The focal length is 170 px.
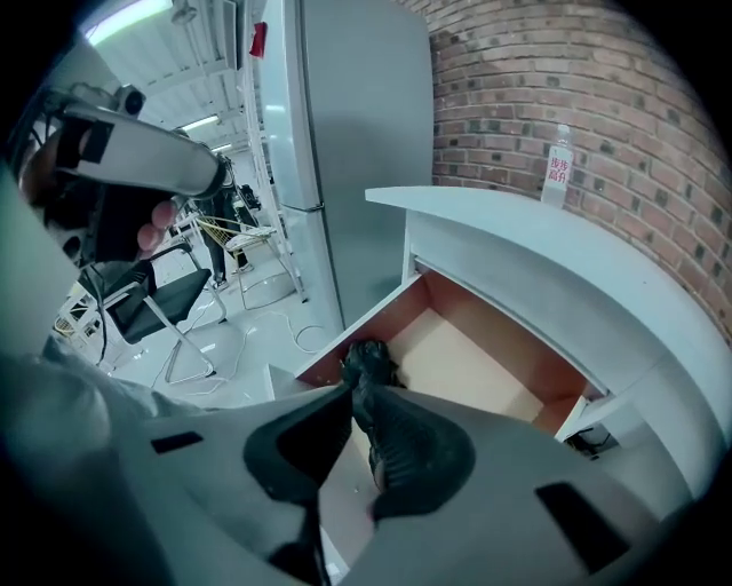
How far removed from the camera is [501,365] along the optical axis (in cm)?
22.3

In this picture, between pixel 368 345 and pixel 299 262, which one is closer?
pixel 368 345

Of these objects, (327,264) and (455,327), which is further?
(327,264)

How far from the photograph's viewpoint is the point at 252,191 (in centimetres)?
395.1

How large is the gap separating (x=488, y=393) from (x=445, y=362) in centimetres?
8.5

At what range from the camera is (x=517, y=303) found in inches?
5.15

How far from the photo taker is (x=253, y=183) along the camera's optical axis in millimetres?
3887

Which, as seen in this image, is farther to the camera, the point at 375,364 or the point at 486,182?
the point at 486,182

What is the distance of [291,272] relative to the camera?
3.554 ft

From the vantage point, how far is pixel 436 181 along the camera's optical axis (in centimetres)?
64.7

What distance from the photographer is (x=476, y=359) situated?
0.25 m

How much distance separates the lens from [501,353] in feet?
0.68

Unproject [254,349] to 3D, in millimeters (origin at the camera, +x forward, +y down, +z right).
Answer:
(884, 282, -638)

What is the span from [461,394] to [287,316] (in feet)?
3.55

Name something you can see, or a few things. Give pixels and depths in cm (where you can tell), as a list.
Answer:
- black folded umbrella [366,362]: 24.8 cm
- open wooden drawer [480,355]: 24.9 cm
- clear bottle [556,166]
- tall grey cabinet [366,137]
- white table [549,246]

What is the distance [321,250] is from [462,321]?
0.43 m

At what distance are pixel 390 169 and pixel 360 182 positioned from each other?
0.13 metres

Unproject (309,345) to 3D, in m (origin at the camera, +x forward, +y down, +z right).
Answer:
(0.910, 0.243, -0.305)
